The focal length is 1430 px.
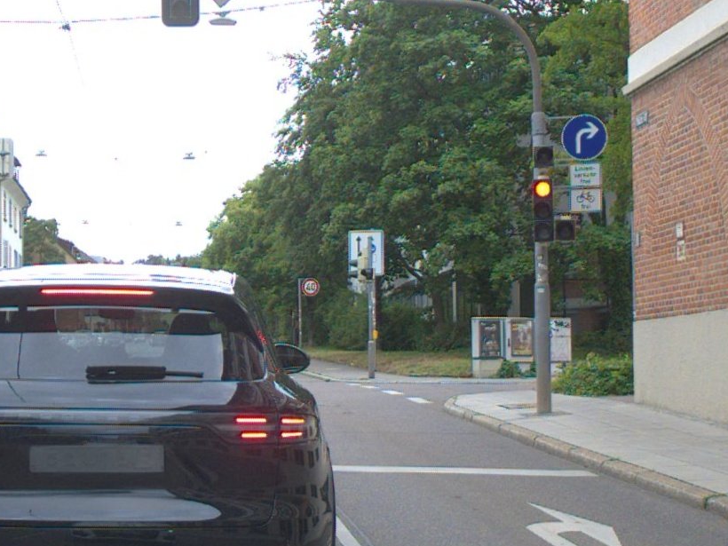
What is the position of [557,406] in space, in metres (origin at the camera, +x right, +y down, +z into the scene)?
(2.67, 1.77, 20.45)

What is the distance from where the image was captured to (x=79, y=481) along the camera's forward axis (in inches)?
205

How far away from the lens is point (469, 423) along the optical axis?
784 inches

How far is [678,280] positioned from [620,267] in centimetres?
2845

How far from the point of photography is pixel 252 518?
207 inches

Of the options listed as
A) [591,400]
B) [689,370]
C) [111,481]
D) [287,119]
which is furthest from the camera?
[287,119]

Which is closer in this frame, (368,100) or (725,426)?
(725,426)

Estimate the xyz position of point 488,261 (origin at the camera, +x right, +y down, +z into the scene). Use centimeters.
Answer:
(353, -31, 4176)

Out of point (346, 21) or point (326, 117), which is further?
point (326, 117)

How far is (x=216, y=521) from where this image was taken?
5.23 meters

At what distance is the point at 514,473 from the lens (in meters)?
13.9

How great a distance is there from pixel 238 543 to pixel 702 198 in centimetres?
1378

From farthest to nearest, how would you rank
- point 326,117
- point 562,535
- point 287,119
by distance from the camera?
point 287,119 → point 326,117 → point 562,535

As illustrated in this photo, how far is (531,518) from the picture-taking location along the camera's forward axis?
10777 mm

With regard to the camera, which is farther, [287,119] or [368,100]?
[287,119]

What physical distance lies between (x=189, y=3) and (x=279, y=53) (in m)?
36.7

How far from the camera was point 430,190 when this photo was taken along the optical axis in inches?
1690

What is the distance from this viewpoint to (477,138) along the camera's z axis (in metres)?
43.0

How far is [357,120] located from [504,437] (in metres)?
26.7

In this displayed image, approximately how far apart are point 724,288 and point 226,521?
13.3 m

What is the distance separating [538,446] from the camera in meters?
16.8

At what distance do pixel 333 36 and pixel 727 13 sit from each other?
30.1 m

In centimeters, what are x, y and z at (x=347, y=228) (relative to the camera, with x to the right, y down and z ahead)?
(-53, -128, 4417)
